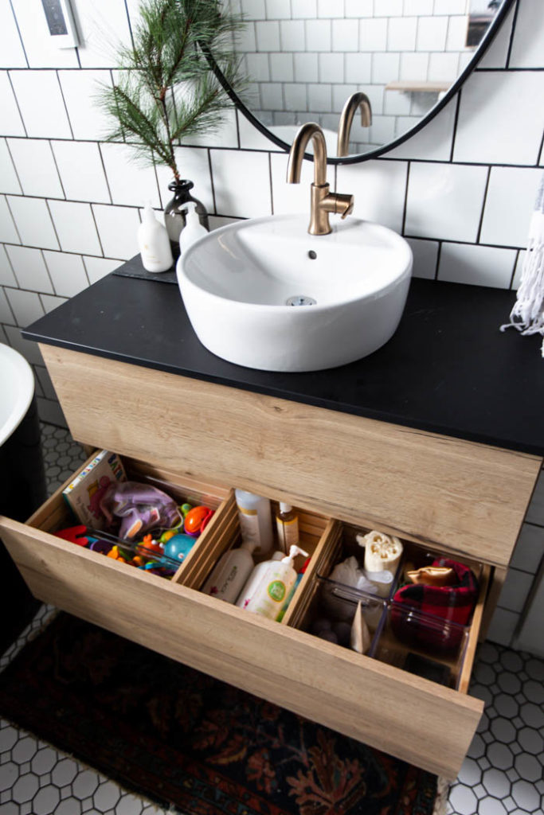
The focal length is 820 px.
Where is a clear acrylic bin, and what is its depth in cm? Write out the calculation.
Location: (421, 644)
Edges: (380, 625), (463, 662)
Size in pixels = √((463 - 380)² + (662 - 625)²) = 91 px
Physical size ≈ 15.5 cm
Distance from the camera = focal length · physical size / size in pixels = 820 · 15.5 / 91 = 139.7 cm
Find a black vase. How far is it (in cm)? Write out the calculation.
Location: (179, 212)
Edges: (174, 257), (185, 180)
Size in pixels = √((185 - 174)² + (257 - 180)²) = 78 px
Physical size ≈ 14.7 cm
Distance from the camera = focal length · physical size / size in pixels = 820 · 14.7 / 78 = 154.5 cm
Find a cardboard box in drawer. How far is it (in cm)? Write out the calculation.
Location: (94, 488)
Edges: (78, 520), (111, 452)
Size in pixels = √((111 - 78)² + (520 - 452)²) = 76 px
Physical size ≈ 14.7 cm
Distance from the camera = focal length · physical size / size in pixels = 820 · 14.7 / 76 = 158.6 cm
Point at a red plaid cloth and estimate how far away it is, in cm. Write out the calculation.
Location: (436, 610)
Edges: (400, 639), (475, 577)
Size in pixels = √((475 - 400)² + (639 - 577)²) = 97 px
Physical size ≈ 16.4 cm
Distance from the camera = focal length · physical size / size in pixels = 820 · 16.4 / 97 = 138.6 cm
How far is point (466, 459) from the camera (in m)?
1.18
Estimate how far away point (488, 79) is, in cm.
129.0
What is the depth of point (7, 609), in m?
1.71
